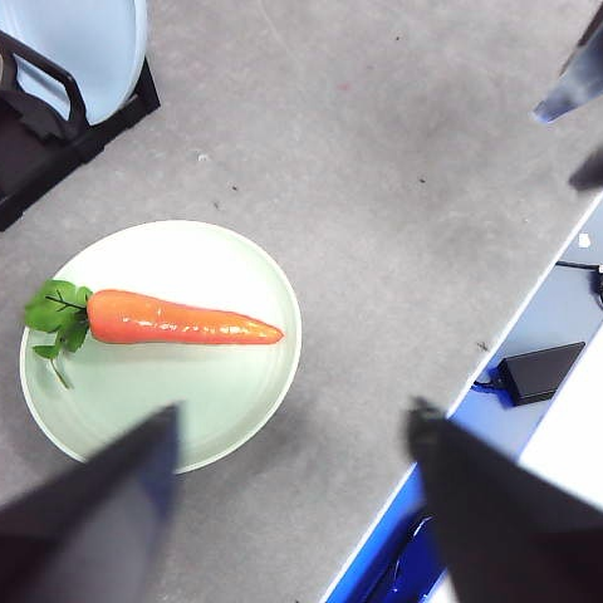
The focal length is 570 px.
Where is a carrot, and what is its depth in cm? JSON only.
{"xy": [123, 317], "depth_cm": 40.7}
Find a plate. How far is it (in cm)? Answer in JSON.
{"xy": [229, 388], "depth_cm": 41.4}
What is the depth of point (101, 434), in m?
0.402
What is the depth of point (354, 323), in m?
0.438
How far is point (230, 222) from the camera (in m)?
0.483
